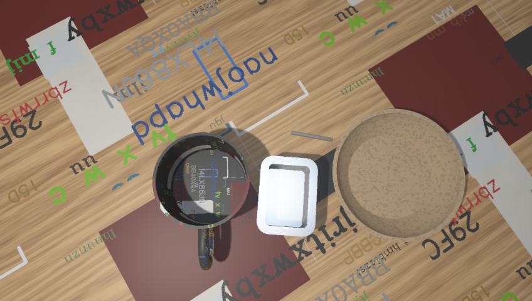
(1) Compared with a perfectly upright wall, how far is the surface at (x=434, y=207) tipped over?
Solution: ~40°
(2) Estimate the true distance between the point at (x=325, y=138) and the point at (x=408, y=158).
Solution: ~9.7 centimeters
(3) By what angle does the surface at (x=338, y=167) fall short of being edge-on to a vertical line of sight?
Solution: ~33°
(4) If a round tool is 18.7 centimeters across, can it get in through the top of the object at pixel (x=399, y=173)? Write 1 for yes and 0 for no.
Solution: 0
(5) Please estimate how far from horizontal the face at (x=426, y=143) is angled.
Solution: ~49°
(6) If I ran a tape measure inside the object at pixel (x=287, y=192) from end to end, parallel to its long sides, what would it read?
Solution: ~6.1 centimeters
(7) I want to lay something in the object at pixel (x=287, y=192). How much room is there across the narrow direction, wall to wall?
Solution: ~4.1 centimeters
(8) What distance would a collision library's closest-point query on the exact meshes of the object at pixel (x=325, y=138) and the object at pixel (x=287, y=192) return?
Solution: ~3.2 centimeters
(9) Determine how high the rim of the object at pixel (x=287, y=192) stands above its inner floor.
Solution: ~3.8 centimeters
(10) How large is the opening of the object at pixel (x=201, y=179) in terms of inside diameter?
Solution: ~8.3 centimeters
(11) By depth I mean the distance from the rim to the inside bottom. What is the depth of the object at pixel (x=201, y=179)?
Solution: ~6.4 centimeters
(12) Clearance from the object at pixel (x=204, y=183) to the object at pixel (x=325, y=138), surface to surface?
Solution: ~6.5 centimeters
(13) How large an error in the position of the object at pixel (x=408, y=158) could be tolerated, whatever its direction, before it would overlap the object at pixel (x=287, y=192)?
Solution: ~1.8 centimeters
